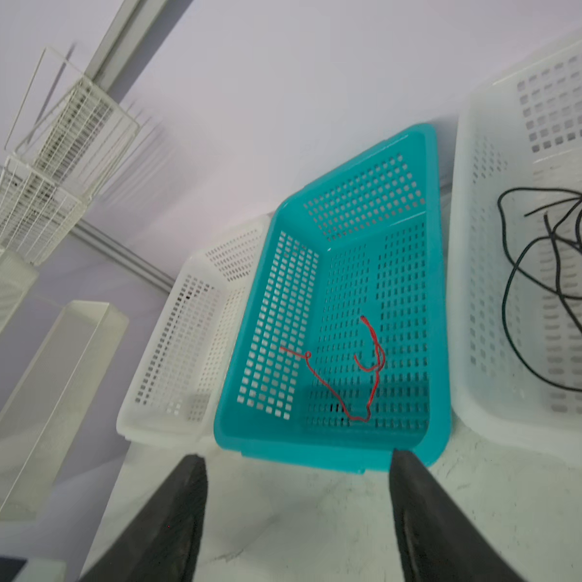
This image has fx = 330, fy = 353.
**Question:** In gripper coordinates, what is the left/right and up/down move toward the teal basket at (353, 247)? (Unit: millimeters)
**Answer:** right: 99 mm; down: 100 mm

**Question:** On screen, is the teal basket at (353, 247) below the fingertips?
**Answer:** no

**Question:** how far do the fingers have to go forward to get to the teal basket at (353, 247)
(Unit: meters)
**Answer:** around 0.423 m

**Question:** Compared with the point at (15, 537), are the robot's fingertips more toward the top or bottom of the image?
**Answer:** top

